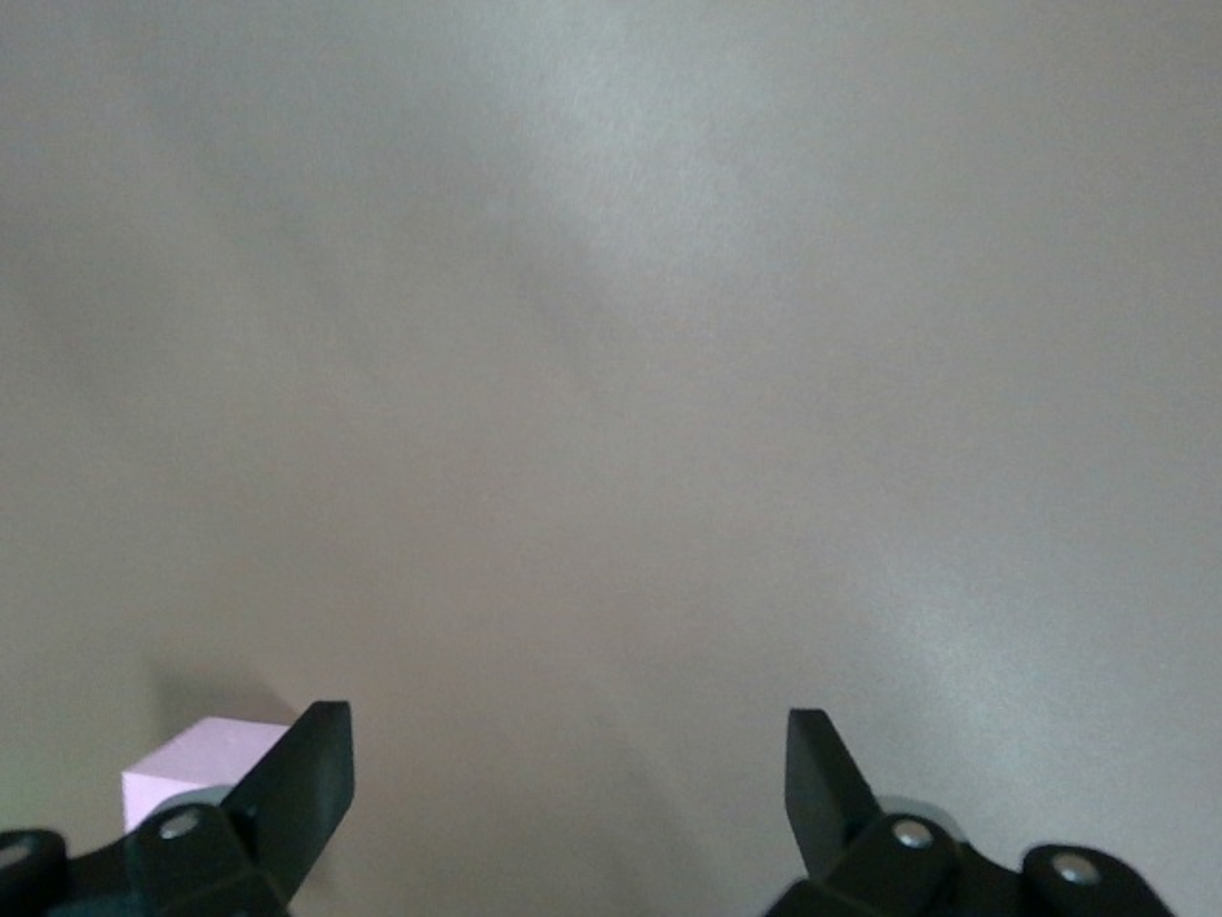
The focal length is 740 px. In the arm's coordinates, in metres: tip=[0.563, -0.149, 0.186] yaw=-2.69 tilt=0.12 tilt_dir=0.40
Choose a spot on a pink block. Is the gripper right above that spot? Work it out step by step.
Pink block: pixel (218, 749)
Going straight down, the gripper lands at: (645, 563)
Gap right in the image ≈ -0.208 m
Gap up in the image ≈ -0.088 m
Image right, in the arm's axes = (cos(yaw), sin(yaw)) = (cos(-2.69), sin(-2.69)) = (-0.900, -0.436)
Image up, in the arm's axes = (-sin(yaw), cos(yaw)) = (0.436, -0.900)
Move = gap right × image right + gap up × image up = -0.208 × (-0.900, -0.436) + (-0.088) × (0.436, -0.900) = (0.149, 0.170) m
New position = tip + move = (0.563, -0.149) + (0.149, 0.170) = (0.712, 0.021) m
Distance to move = √(0.149² + 0.170²) = 0.226 m
Lined up (within 0.02 m)? 0.226 ≥ 0.02, so no
